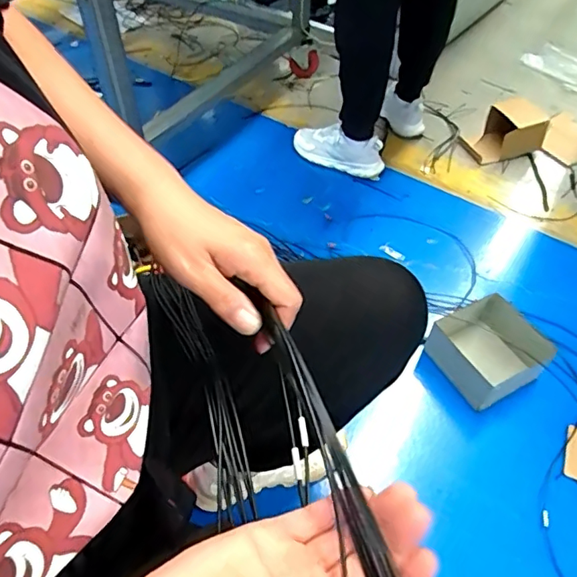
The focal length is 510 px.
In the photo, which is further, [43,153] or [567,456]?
[567,456]

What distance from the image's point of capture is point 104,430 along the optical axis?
276 millimetres

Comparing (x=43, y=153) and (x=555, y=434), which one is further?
(x=555, y=434)

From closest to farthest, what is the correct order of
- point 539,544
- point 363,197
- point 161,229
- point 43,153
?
1. point 43,153
2. point 161,229
3. point 539,544
4. point 363,197

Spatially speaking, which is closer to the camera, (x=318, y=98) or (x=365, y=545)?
(x=365, y=545)

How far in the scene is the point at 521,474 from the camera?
82.6 centimetres

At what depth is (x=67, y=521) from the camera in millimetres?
262

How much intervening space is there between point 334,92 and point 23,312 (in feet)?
4.659

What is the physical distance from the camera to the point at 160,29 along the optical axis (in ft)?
5.463

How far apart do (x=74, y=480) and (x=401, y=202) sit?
108.4cm

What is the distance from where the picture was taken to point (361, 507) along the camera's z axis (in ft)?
0.908

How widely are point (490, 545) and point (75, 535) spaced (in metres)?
0.677

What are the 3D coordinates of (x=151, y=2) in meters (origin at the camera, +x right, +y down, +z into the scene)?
(-0.442, -0.925, 1.661)

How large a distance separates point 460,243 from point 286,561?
3.214 feet

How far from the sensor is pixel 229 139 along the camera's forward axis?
4.769ft

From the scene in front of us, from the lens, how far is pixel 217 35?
1.649 m

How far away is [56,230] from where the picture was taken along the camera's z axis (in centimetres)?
20.9

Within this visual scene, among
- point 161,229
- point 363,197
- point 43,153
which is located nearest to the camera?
point 43,153

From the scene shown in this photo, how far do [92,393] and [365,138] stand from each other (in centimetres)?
107.3

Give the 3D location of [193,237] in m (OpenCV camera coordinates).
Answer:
(-0.063, -0.034, 0.342)

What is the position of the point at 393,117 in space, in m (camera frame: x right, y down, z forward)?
(0.279, -0.455, 1.368)

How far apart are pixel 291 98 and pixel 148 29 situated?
1.878 ft

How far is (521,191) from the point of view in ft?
4.190
